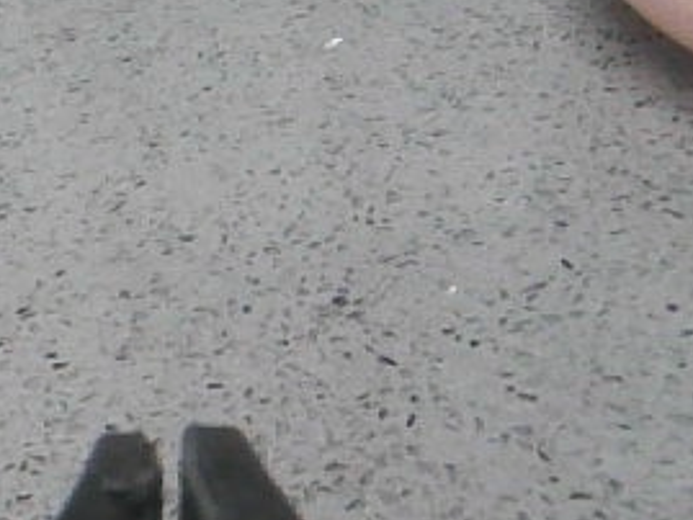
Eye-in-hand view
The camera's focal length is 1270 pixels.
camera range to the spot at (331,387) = 20.0 cm
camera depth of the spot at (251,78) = 28.2 cm
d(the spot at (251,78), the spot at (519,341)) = 10.3 cm
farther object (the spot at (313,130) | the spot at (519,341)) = the spot at (313,130)
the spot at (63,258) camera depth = 22.9 cm
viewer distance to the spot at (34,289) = 22.2 cm
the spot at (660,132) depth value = 25.6 cm
